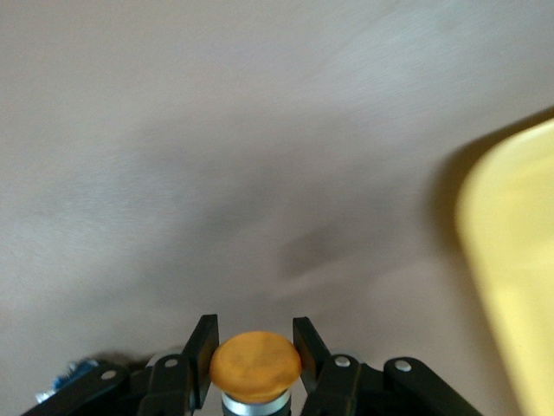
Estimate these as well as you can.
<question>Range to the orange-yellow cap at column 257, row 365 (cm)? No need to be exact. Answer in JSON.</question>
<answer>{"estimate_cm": 13}</answer>
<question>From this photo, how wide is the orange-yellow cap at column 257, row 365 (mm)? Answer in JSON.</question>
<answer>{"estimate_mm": 32}</answer>
